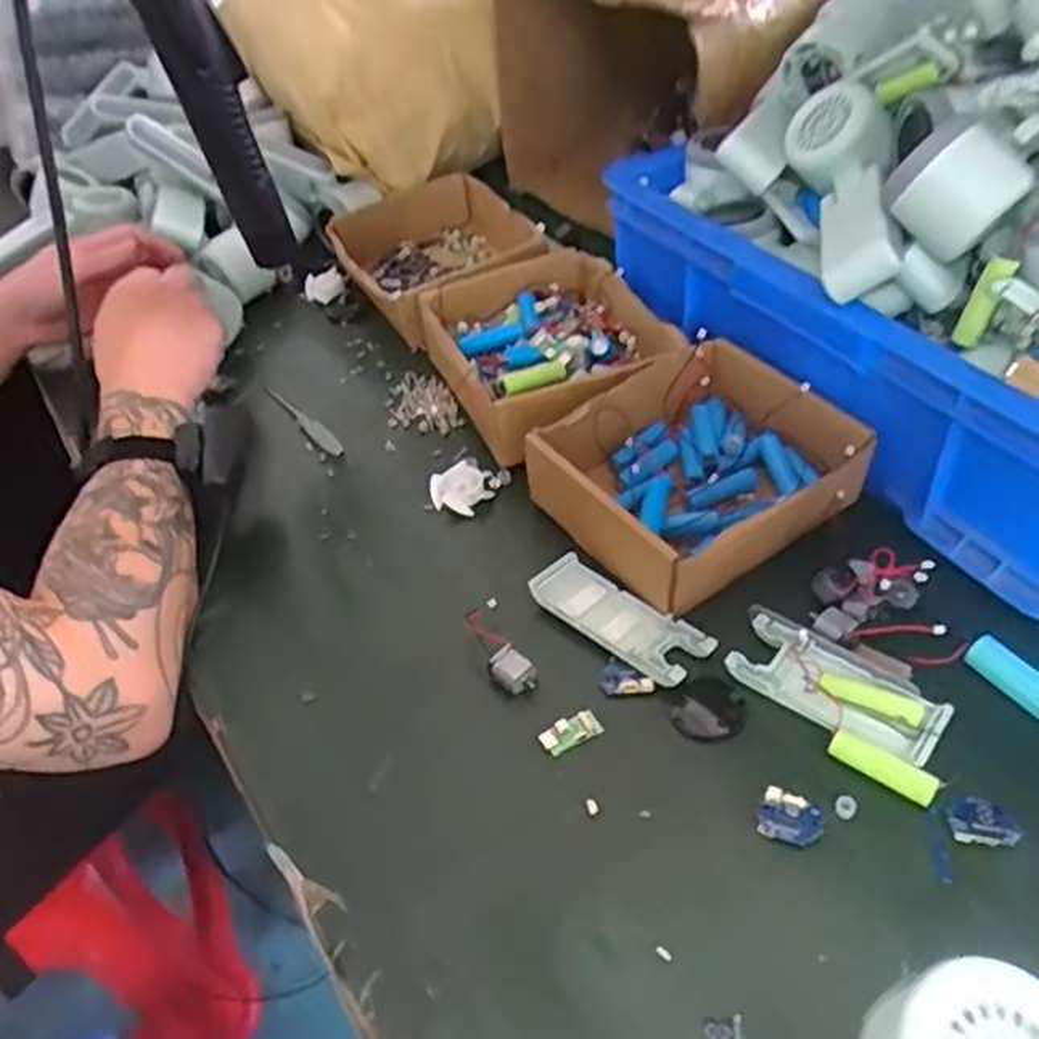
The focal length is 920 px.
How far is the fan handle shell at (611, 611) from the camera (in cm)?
51.3
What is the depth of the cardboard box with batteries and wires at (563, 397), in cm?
65.8
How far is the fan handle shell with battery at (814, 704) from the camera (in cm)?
46.3
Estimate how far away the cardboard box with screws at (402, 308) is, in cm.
78.0
